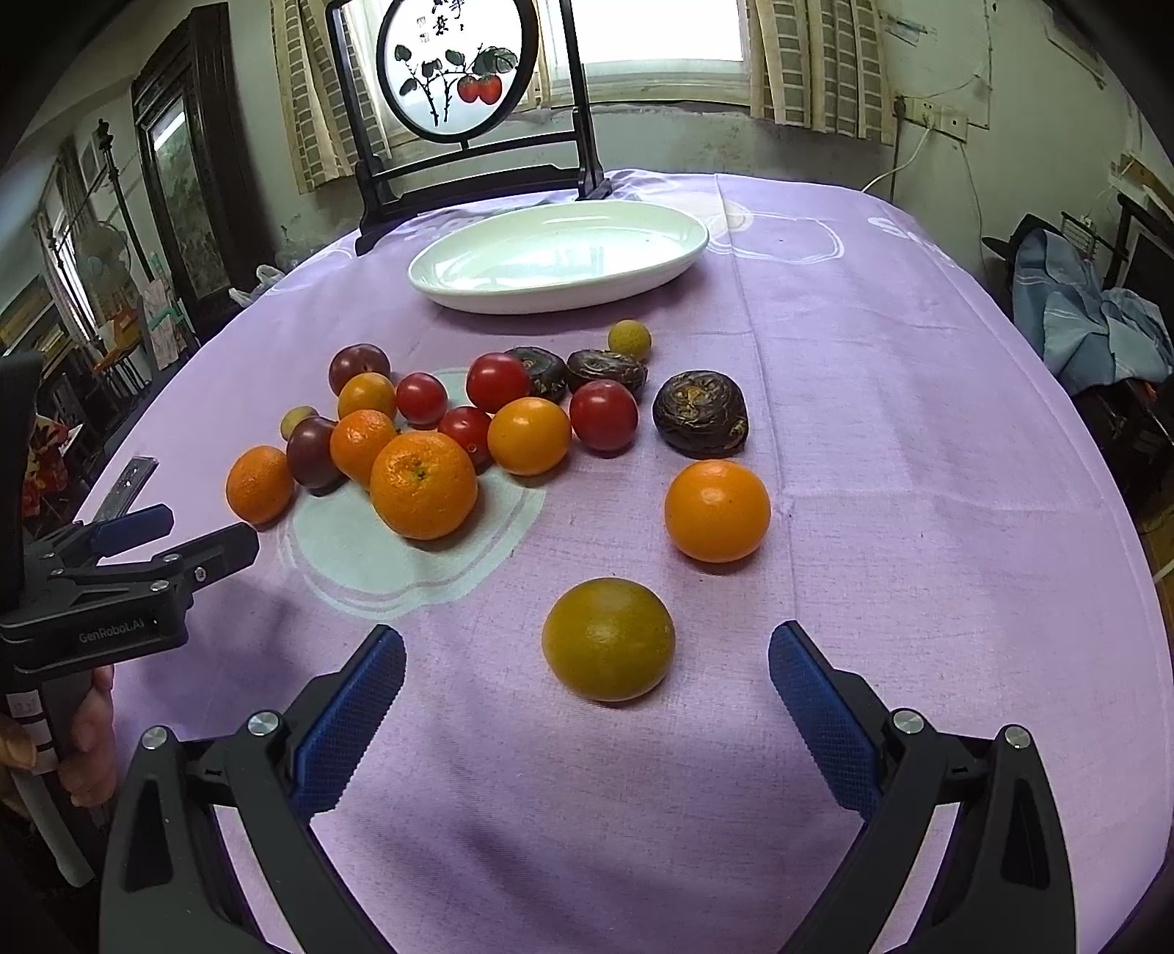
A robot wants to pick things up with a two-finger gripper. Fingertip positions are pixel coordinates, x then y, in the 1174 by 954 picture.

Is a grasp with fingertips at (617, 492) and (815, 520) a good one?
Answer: Yes

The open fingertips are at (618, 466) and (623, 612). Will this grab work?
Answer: No

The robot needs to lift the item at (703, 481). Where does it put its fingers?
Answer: [[612, 538], [814, 538]]

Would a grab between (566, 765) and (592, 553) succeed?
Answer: Yes

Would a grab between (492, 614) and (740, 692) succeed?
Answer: Yes

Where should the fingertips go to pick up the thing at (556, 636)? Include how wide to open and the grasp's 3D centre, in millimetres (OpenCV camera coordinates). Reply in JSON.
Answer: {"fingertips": [[517, 675], [699, 626]], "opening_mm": 62, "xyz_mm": [6, 49, 139]}

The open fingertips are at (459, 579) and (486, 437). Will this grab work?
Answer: No

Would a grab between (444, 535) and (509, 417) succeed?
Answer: No

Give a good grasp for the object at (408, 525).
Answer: [[358, 506], [529, 498]]

